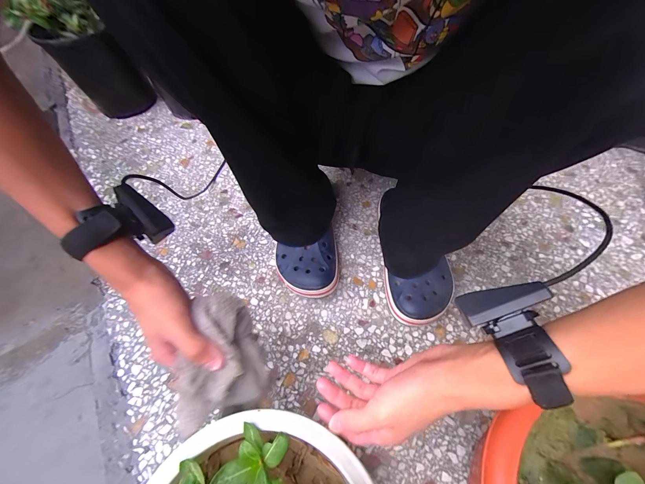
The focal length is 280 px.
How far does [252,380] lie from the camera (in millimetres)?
297

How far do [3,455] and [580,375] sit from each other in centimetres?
79.7

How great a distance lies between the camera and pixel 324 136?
1.406 ft

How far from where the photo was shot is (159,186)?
63.9 cm

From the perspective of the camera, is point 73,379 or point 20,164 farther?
point 73,379

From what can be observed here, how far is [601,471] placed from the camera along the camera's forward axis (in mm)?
257

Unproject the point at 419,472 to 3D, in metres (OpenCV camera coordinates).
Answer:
(0.131, 0.311, 0.372)

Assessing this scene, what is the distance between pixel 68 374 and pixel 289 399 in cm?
44.7

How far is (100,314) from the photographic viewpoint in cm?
48.8

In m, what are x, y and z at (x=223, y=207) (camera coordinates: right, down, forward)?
(-0.221, -0.078, 0.617)

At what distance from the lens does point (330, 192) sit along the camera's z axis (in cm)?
49.5

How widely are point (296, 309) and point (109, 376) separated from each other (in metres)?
0.312

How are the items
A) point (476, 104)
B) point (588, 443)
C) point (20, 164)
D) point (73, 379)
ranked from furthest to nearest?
point (73, 379) > point (476, 104) > point (588, 443) > point (20, 164)

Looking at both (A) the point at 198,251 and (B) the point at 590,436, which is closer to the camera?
(B) the point at 590,436

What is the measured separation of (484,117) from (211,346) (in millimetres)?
403

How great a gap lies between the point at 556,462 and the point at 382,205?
41.4 cm

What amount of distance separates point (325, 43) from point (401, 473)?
22.74 inches

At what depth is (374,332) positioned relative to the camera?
1.546ft

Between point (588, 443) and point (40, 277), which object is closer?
point (588, 443)

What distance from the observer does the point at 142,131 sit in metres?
0.745

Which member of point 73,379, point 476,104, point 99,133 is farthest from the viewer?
point 99,133

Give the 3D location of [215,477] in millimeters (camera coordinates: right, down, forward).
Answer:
(-98, 216, 253)

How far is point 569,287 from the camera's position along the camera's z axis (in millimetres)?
504
